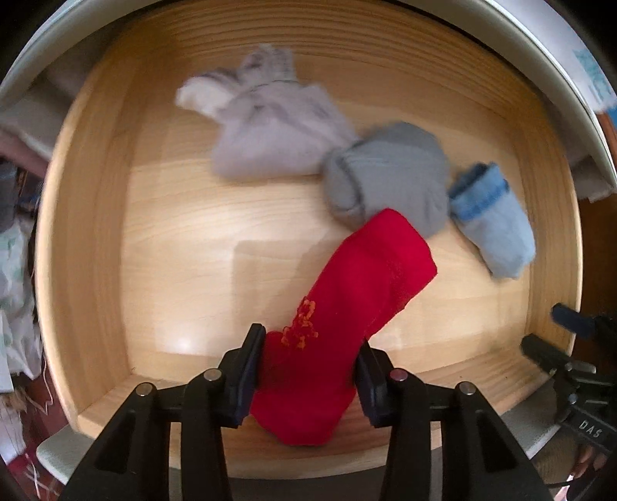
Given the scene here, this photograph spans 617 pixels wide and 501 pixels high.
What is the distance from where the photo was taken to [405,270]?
101 mm

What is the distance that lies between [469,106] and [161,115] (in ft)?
0.923

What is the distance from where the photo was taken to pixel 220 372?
0.240 ft

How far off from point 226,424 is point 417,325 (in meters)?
0.139

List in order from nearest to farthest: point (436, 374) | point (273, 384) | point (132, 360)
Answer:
point (273, 384) → point (132, 360) → point (436, 374)

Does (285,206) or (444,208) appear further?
(285,206)

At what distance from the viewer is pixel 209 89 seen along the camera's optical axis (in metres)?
0.097

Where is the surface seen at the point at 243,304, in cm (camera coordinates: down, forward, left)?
(2.3, 13.8, 3.7)

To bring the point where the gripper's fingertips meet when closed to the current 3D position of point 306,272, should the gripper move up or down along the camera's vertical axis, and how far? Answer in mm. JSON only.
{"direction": "up", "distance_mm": 31}

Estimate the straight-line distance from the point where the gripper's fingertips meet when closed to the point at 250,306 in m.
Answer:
0.035

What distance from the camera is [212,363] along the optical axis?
135 mm

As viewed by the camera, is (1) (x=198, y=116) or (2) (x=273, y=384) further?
(1) (x=198, y=116)

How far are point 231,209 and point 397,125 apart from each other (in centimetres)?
12.1

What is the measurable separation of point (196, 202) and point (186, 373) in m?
0.112

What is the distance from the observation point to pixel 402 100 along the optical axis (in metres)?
0.149

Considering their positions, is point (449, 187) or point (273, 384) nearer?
point (273, 384)

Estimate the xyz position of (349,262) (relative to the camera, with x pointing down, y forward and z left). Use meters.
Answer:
(-0.001, 0.101, -0.019)

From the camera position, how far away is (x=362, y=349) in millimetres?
94

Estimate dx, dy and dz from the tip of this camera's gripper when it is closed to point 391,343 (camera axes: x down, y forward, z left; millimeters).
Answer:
(19, 19, -60)

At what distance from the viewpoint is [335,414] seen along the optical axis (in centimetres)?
9.8

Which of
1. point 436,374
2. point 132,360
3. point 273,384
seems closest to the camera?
point 273,384

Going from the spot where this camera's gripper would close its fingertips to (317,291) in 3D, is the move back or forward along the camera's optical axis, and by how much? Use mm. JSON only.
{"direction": "back", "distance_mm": 29}

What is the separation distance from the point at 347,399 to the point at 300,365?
2.9cm

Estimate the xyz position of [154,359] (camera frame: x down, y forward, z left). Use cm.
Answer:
(6.4, 12.9, 10.3)

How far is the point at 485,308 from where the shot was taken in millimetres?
160

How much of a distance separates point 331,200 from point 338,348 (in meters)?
0.077

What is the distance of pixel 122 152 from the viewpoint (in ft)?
0.335
